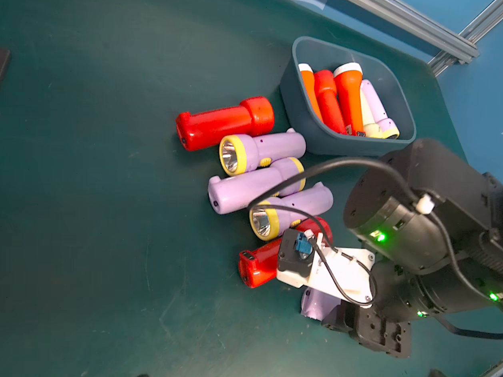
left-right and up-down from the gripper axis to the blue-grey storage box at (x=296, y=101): 1 cm right, 5 cm up
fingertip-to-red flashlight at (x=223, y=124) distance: 29 cm
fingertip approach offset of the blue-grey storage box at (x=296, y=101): 35 cm
